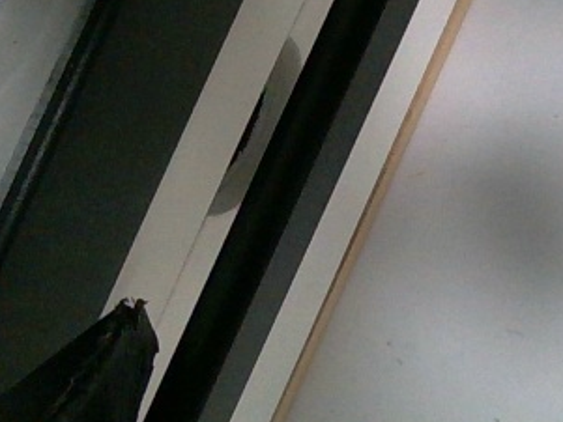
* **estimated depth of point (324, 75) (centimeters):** 10.1
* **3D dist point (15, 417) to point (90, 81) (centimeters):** 4.3
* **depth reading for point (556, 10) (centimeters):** 24.2
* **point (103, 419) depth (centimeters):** 9.1
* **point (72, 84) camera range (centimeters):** 10.3
